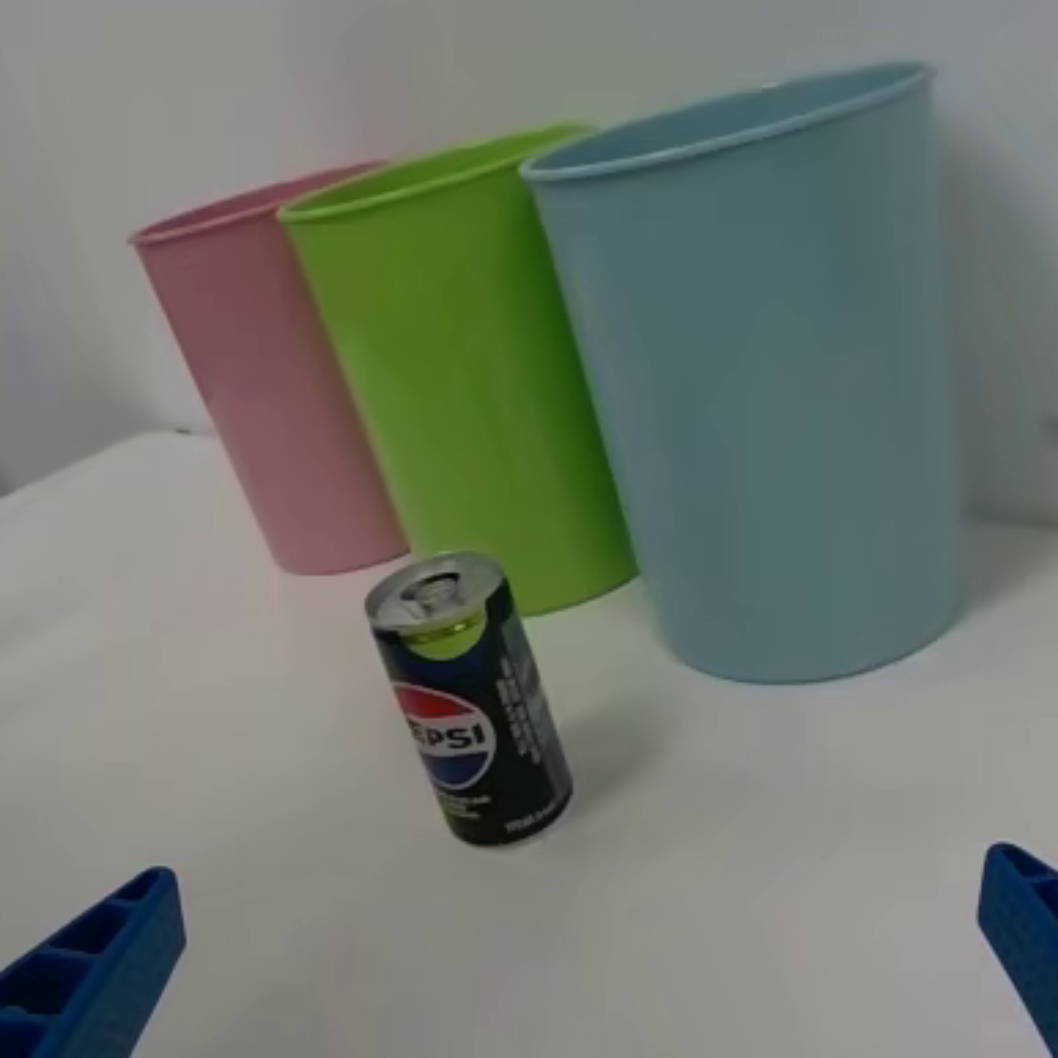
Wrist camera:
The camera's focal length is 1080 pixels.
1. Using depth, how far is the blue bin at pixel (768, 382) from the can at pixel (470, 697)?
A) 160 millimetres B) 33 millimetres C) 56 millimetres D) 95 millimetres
A) 160 millimetres
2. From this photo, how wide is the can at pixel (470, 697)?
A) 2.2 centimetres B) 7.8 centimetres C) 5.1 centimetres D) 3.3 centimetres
C) 5.1 centimetres
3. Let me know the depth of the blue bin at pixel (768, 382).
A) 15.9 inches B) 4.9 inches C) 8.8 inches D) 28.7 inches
A) 15.9 inches
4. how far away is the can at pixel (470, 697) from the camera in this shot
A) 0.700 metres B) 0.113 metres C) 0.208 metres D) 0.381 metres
D) 0.381 metres
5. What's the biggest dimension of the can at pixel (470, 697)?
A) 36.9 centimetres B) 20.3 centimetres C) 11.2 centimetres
C) 11.2 centimetres
